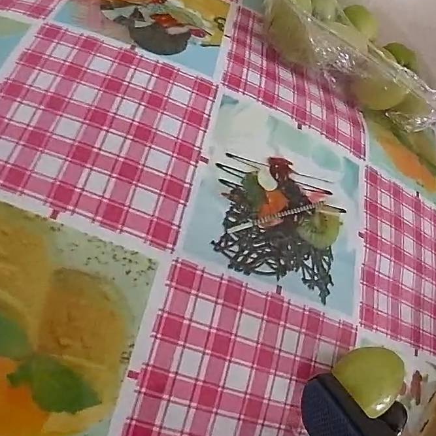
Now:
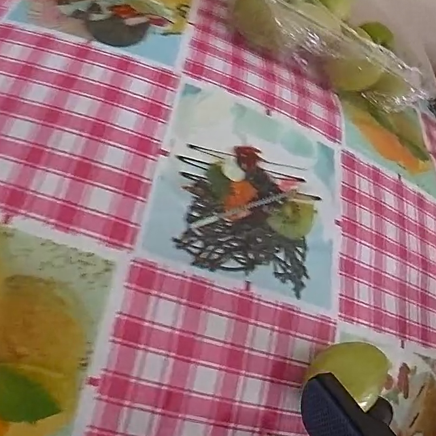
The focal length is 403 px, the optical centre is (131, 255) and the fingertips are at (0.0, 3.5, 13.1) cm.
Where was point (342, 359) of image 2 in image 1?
[362, 364]
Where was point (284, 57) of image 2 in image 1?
[314, 74]
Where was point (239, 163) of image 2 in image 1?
[272, 173]
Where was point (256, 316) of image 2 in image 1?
[285, 319]
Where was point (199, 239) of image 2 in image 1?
[235, 243]
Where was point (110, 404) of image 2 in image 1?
[148, 397]
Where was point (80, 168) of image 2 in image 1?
[125, 169]
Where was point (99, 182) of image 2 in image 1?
[143, 183]
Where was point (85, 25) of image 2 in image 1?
[129, 31]
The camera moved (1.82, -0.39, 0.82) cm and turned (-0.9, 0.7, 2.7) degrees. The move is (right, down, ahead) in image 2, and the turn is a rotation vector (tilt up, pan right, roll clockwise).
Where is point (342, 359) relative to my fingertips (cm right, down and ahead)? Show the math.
Same point in image 1: (362, 364)
Lens distortion: too large to triangulate
Estimated depth ≈ 17.0 cm
Right of the camera ≈ 10.1 cm
Down from the camera ≈ 5.0 cm
From the fingertips = (right, down, depth) - fingertips = (10.1, 5.0, 17.0) - (0.0, 3.5, 13.1) = (10.1, 1.5, 3.9) cm
Would closing now pinch that exact spot? no
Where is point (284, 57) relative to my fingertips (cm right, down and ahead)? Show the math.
Same point in image 1: (314, 74)
Lens distortion: too large to triangulate
Estimated depth ≈ 27.5 cm
Right of the camera ≈ 12.0 cm
Down from the camera ≈ -15.7 cm
From the fingertips = (right, down, depth) - fingertips = (12.0, -15.7, 27.5) - (0.0, 3.5, 13.1) = (12.0, -19.2, 14.4) cm
Would closing now pinch that exact spot? no
